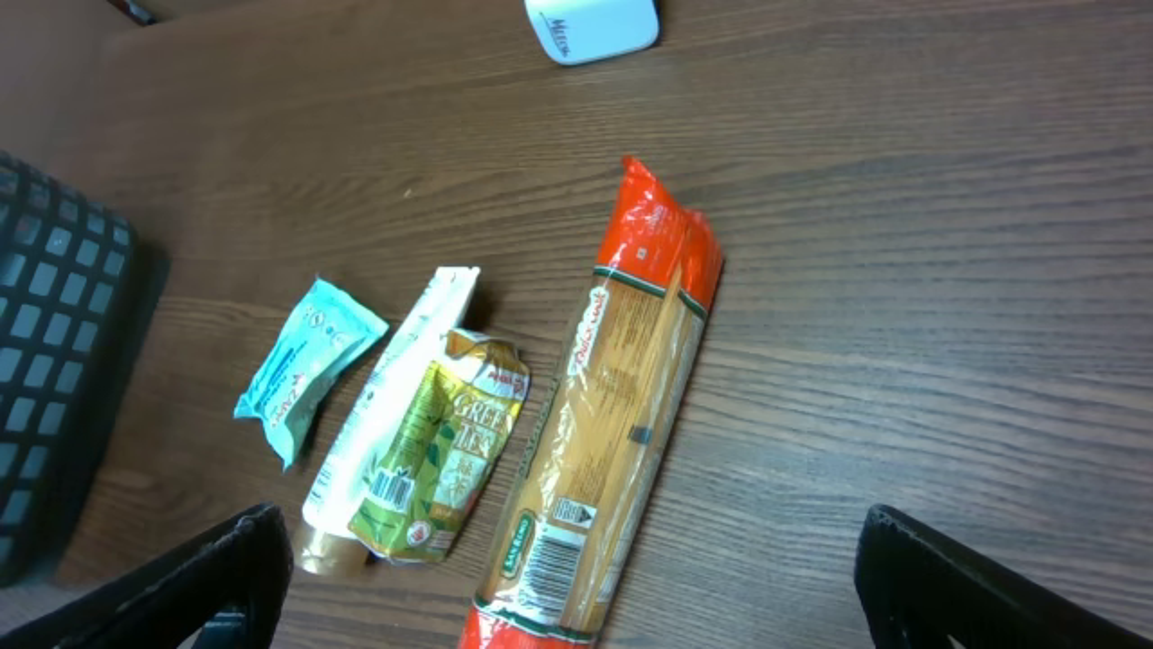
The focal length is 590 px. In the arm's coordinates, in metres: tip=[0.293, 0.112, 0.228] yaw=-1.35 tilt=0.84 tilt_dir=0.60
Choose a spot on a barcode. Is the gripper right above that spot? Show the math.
Barcode: at (553, 557)
Where the gripper would land: (743, 531)
Error right in the picture ≈ -0.085 m
Error up in the picture ≈ -0.013 m
Picture right, in the arm's axes = (cos(yaw), sin(yaw)) = (cos(-1.35), sin(-1.35)) = (0.219, -0.976)
Picture up, in the arm's axes = (-sin(yaw), cos(yaw)) = (0.976, 0.219)
Move = error right × picture right + error up × picture up = -0.085 × (0.219, -0.976) + (-0.013) × (0.976, 0.219) = (-0.031, 0.080) m
Target = tip + move = (0.293, 0.112) + (-0.031, 0.080) = (0.262, 0.192) m
Length of the move = √((-0.031)² + 0.080²) = 0.086 m
Lined up (within 0.02 m)? 0.086 ≥ 0.02, so no
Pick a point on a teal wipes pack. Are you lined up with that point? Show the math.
Teal wipes pack: at (330, 332)
Where the gripper would land: (743, 531)
Error right in the picture ≈ -0.279 m
Error up in the picture ≈ 0.133 m
Picture right, in the arm's axes = (cos(yaw), sin(yaw)) = (cos(-1.35), sin(-1.35)) = (0.219, -0.976)
Picture up, in the arm's axes = (-sin(yaw), cos(yaw)) = (0.976, 0.219)
Move = error right × picture right + error up × picture up = -0.279 × (0.219, -0.976) + 0.133 × (0.976, 0.219) = (0.069, 0.301) m
Target = tip + move = (0.293, 0.112) + (0.069, 0.301) = (0.362, 0.413) m
Length of the move = √(0.069² + 0.301²) = 0.309 m
Lined up (within 0.02 m)? 0.309 ≥ 0.02, so no
